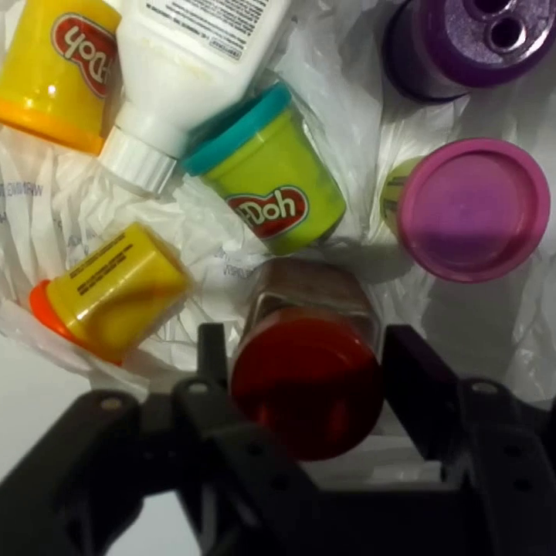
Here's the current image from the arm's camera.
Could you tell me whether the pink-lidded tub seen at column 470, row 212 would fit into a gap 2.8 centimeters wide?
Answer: no
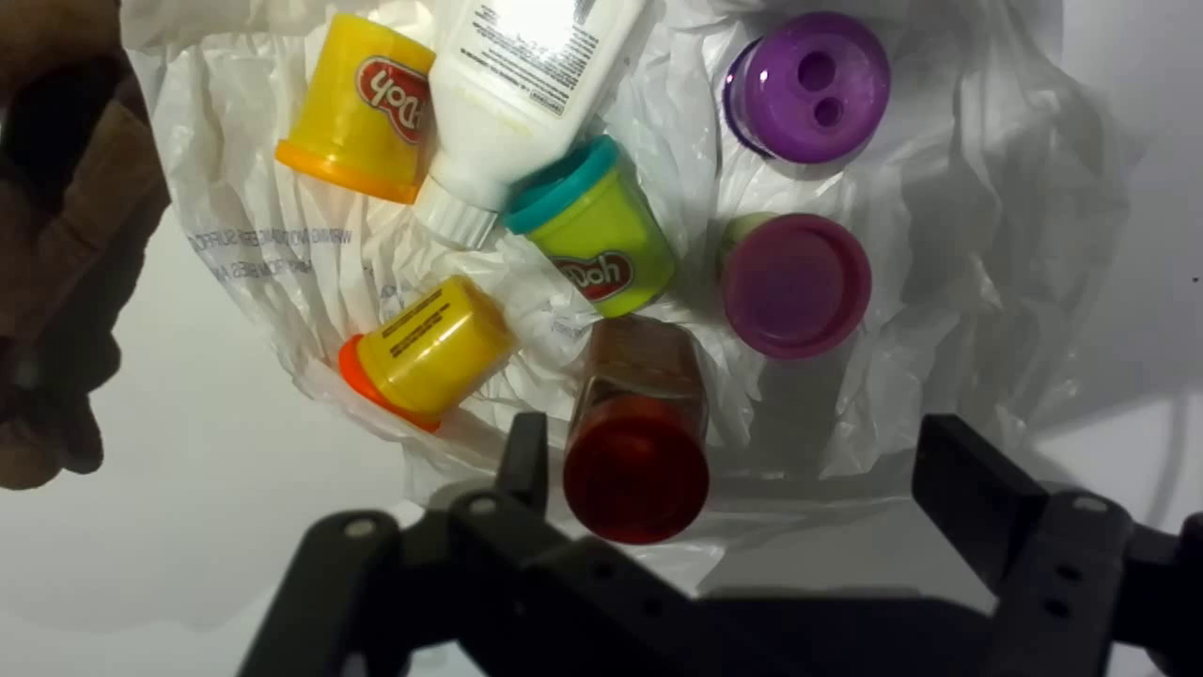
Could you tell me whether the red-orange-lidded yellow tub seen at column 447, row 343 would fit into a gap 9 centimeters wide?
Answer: yes
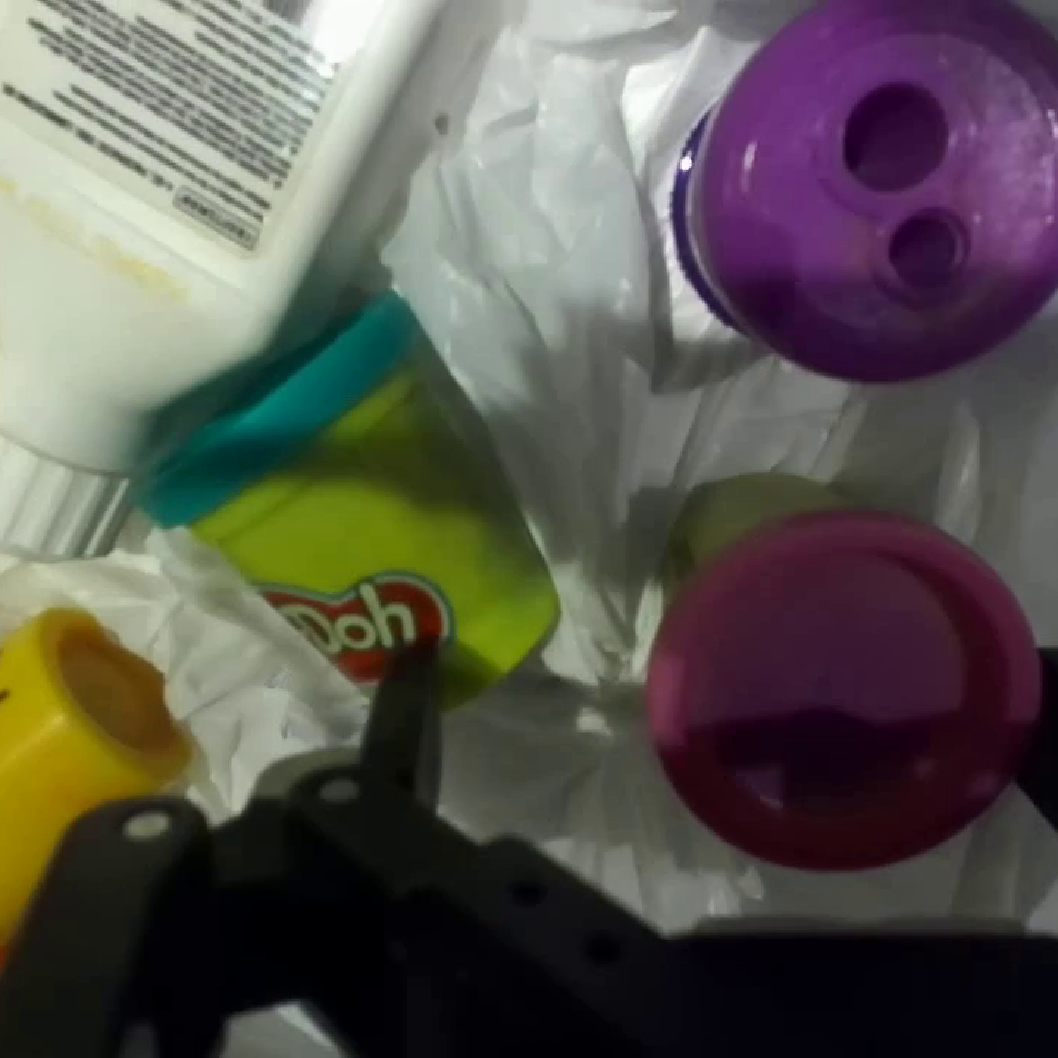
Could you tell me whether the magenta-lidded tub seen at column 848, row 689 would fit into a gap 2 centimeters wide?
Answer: no
